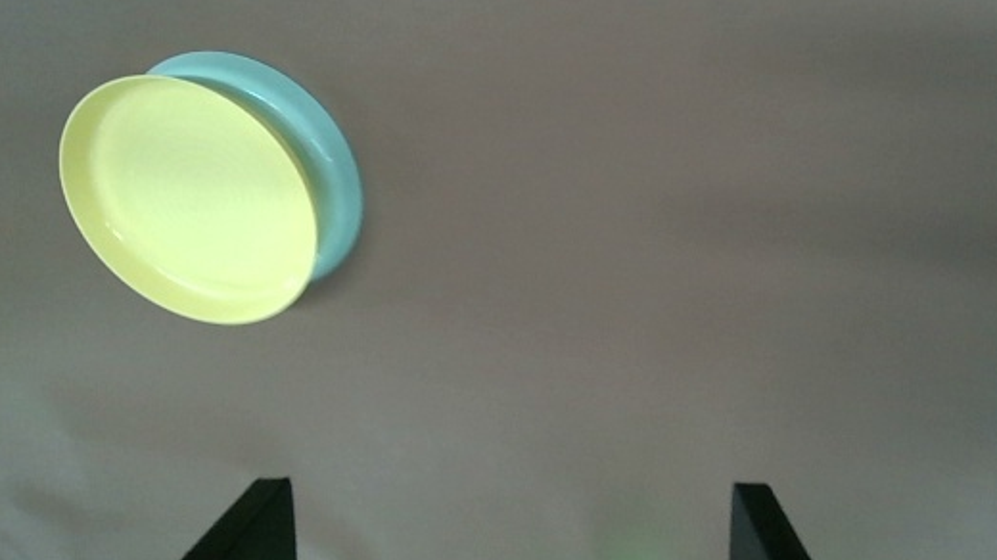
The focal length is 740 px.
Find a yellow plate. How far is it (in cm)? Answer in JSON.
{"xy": [185, 190], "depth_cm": 52.9}
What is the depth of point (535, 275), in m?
0.534
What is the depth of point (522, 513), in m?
0.642
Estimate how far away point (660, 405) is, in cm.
56.9
